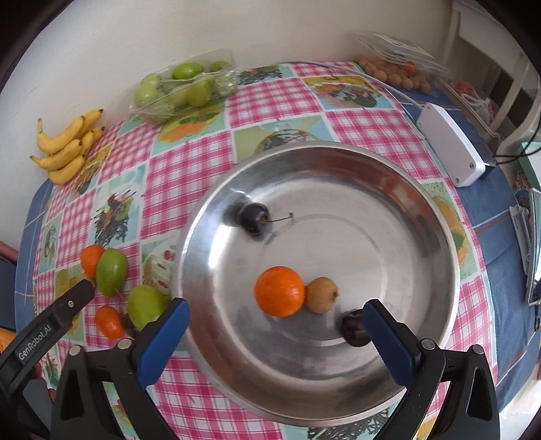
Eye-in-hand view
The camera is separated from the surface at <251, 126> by 23.3 cm.
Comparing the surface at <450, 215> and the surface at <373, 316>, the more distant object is the surface at <450, 215>.
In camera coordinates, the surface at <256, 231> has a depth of 17.4 cm.
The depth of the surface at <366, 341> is 12.8 cm.
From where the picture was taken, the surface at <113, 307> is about 16.1 cm away.
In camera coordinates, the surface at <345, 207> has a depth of 18.3 cm.
